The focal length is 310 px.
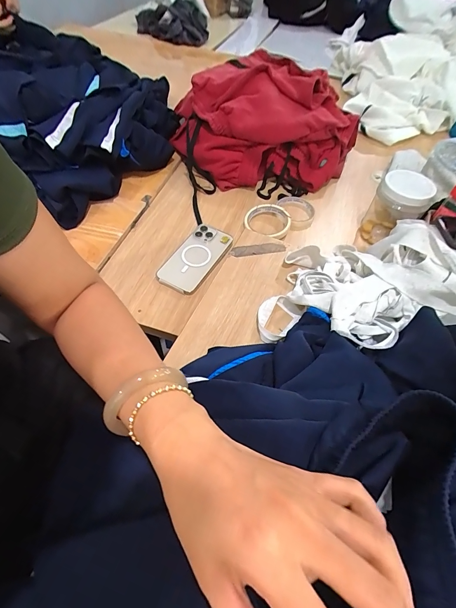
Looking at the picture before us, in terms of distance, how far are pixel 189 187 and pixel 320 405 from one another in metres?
0.585

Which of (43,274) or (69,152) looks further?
(69,152)

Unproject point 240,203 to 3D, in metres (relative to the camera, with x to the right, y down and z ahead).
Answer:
(0.028, -0.223, 0.693)

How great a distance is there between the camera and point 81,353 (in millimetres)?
299

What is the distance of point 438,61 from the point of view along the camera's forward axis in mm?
1006

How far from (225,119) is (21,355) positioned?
0.581 meters

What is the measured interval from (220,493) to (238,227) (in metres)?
0.535

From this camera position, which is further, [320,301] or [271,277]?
[271,277]

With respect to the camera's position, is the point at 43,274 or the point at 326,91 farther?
the point at 326,91

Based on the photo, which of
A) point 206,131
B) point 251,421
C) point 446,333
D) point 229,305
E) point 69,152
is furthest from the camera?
point 206,131

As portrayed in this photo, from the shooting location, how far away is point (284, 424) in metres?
0.263

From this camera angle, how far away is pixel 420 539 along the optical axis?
0.587ft

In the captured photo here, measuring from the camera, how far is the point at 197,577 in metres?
0.165

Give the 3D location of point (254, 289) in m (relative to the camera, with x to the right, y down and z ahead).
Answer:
(0.043, -0.024, 0.505)

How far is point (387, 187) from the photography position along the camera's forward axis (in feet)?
1.920

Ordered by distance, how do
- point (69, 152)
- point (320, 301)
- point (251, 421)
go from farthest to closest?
point (69, 152)
point (320, 301)
point (251, 421)

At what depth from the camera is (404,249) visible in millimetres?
473

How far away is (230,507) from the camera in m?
0.159

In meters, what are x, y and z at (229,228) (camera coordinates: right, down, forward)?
(0.004, -0.153, 0.633)

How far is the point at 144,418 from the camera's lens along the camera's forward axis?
0.216 metres

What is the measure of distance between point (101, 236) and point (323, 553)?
58.3 cm

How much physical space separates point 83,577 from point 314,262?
1.549ft

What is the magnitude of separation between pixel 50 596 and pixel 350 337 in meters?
0.365
